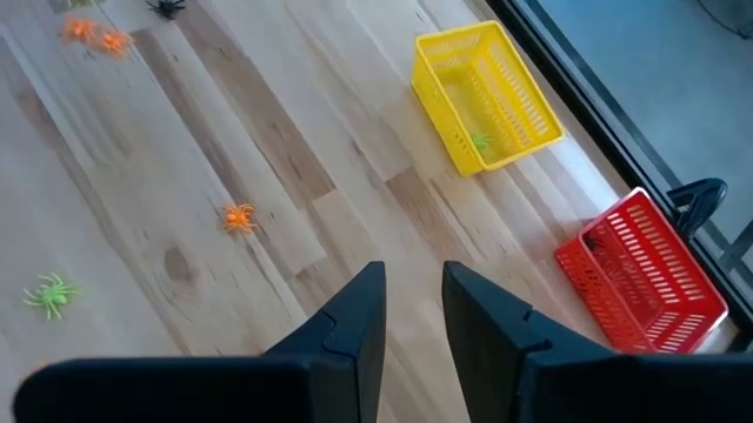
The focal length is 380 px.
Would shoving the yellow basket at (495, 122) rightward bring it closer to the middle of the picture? no
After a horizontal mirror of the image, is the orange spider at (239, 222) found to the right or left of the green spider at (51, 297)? left
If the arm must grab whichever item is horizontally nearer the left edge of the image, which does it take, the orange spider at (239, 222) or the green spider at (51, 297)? the green spider
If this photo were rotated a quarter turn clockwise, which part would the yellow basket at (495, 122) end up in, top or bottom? bottom
